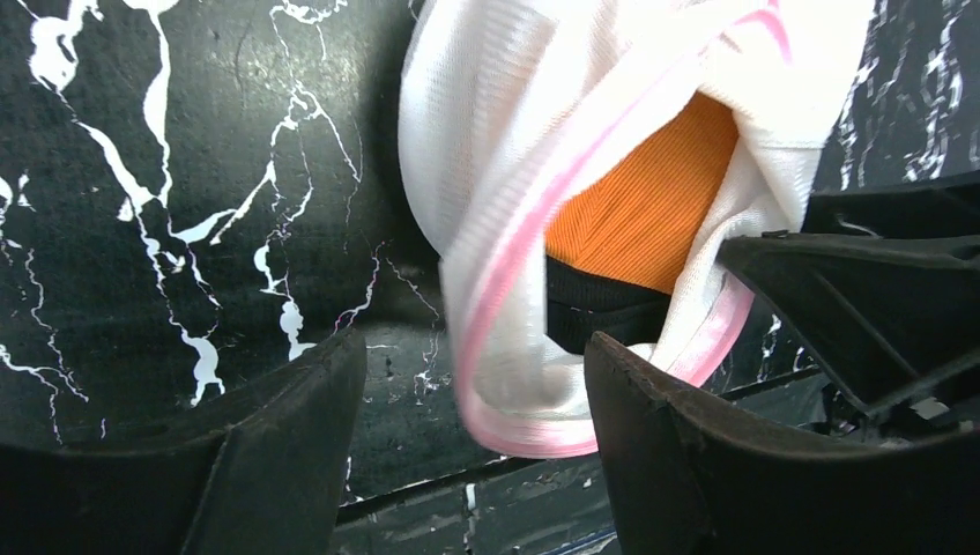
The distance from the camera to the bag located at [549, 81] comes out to 12 centimeters.
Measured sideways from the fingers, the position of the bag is 2 centimeters to the right.
